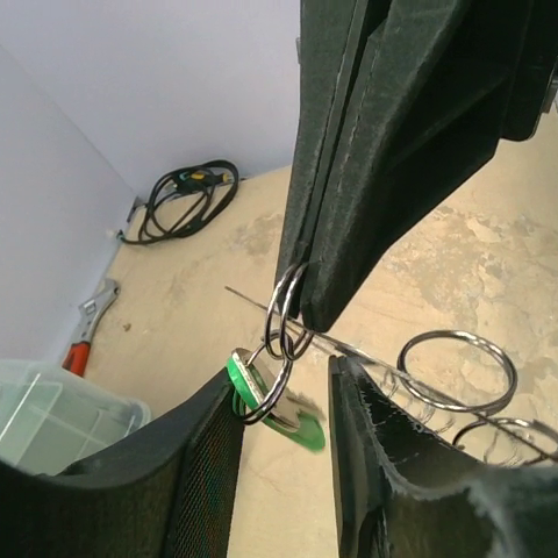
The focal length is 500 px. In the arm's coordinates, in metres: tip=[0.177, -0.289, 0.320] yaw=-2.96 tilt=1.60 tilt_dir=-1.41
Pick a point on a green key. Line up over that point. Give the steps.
Green key: pixel (256, 377)
Going straight down, the gripper lands: below the picture
Gap right in the picture: about -0.002 m
Gap up in the picture: about -0.014 m (as if seen from straight overhead; perspective puts the point's pixel above the landing spot)
Picture right, in the arm's axes = (cos(yaw), sin(yaw)) = (cos(-2.96), sin(-2.96)) = (-0.984, -0.181)
Picture up, in the arm's axes = (-sin(yaw), cos(yaw)) = (0.181, -0.984)
Move = gap right * picture right + gap up * picture up = -0.002 * (-0.984, -0.181) + (-0.014) * (0.181, -0.984) = (-0.001, 0.014) m
New position = tip + move = (0.177, -0.289) + (-0.001, 0.014) = (0.176, -0.275) m
Distance to move = sqrt((-0.001)^2 + 0.014^2) = 0.014 m
Lined up to begin with (within 0.02 m)? 0.014 < 0.02, so yes
